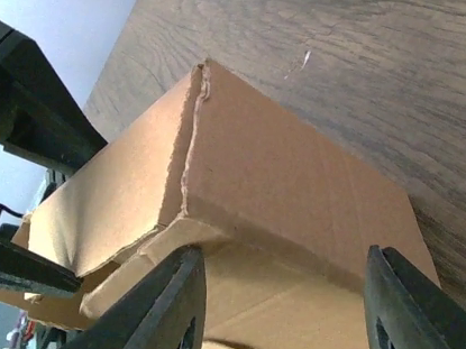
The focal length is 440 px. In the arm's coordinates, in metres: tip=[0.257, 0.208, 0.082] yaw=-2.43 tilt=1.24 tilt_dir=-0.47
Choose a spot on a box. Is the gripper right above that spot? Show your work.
Box: at (218, 170)
Where the gripper would land: (296, 275)
Error right in the picture ≈ -0.003 m
Error up in the picture ≈ 0.020 m
Picture right, in the arm's axes = (cos(yaw), sin(yaw)) = (cos(-2.43), sin(-2.43)) = (-0.757, -0.653)
Picture up, in the arm's axes = (-sin(yaw), cos(yaw)) = (0.653, -0.757)
Move = error right × picture right + error up × picture up = -0.003 × (-0.757, -0.653) + 0.020 × (0.653, -0.757) = (0.015, -0.013) m
Goal = tip + move = (0.257, 0.208) + (0.015, -0.013) = (0.272, 0.195) m
Length of the move = √(0.015² + (-0.013)²) = 0.01985 m
Lined up (within 0.02 m)? 0.01985 < 0.02, so yes
